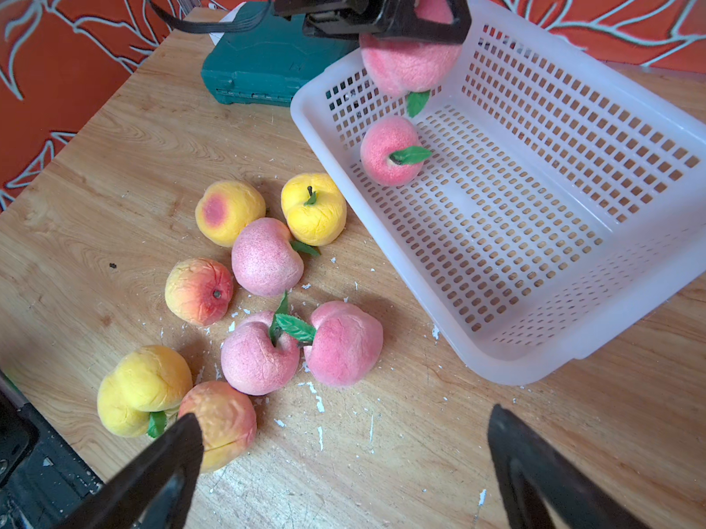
From the wrist camera view, is the pink peach at (259, 364) on the gripper's left side? Yes or no?
Yes.
what is distance of the basket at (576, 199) to the camera
0.334 m.
Which way must you shift to be aligned with the basket: left or right?
Right.
distance from camera to the pink peach at (259, 364)?
0.265 m.
